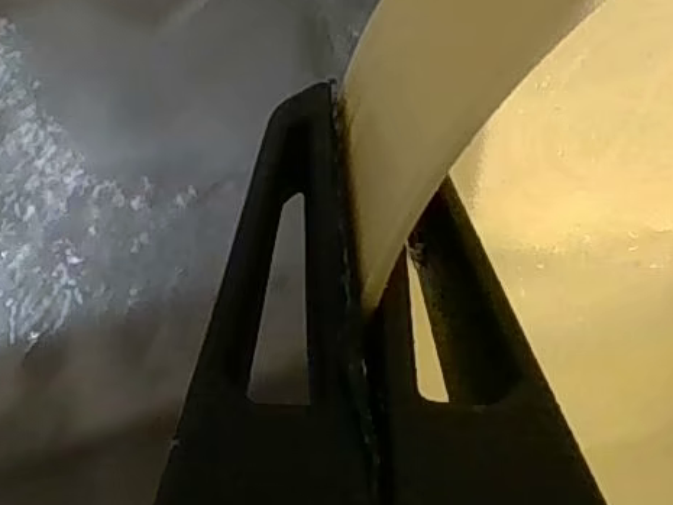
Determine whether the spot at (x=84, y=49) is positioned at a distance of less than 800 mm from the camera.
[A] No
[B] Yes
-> [B]
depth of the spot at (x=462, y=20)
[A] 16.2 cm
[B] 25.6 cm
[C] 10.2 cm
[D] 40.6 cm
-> [C]
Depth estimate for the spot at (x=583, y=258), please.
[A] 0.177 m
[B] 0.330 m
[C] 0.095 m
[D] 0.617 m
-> [A]
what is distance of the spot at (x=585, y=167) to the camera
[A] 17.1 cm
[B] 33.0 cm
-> [A]
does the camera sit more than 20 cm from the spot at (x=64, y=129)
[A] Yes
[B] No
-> [A]
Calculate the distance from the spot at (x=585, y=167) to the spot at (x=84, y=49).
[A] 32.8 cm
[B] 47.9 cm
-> [A]
